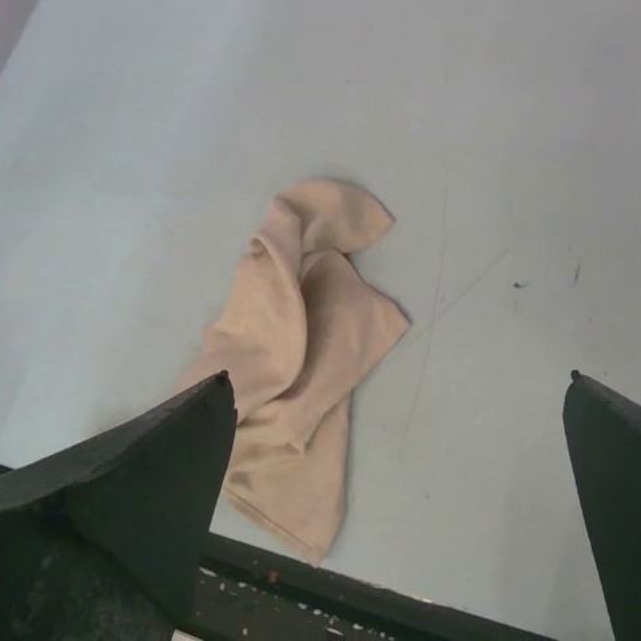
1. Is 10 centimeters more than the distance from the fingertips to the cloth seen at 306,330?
nope
